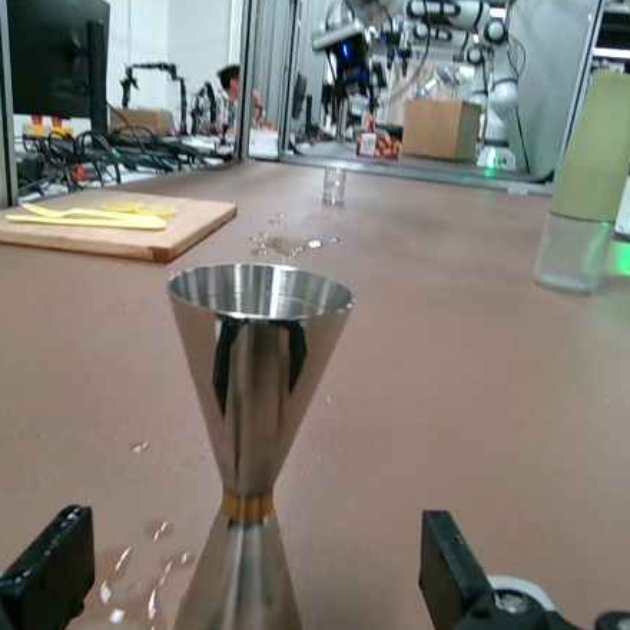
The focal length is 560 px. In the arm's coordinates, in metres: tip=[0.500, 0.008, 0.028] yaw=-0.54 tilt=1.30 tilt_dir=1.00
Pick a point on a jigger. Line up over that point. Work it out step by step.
Jigger: at (258, 332)
Spot straight below the gripper: (259, 519)
Offset right in the picture ≈ -0.003 m
Offset up in the picture ≈ -0.016 m (measured parallel to the ground, though from here the point appears above the landing spot)
Picture right, in the arm's axes = (cos(yaw), sin(yaw)) = (cos(-0.54), sin(-0.54)) = (0.858, -0.514)
Picture up, in the arm's axes = (-sin(yaw), cos(yaw)) = (0.514, 0.858)
Move = offset right · picture right + offset up · picture up = -0.003 · (0.858, -0.514) + (-0.016) · (0.514, 0.858) = (-0.011, -0.012) m
Goal = tip + move = (0.500, 0.008) + (-0.011, -0.012) = (0.489, -0.004) m
Distance to move = √((-0.011)² + (-0.012)²) = 0.016 m
Lined up before the move (within 0.02 m)? 0.016 < 0.02, so yes
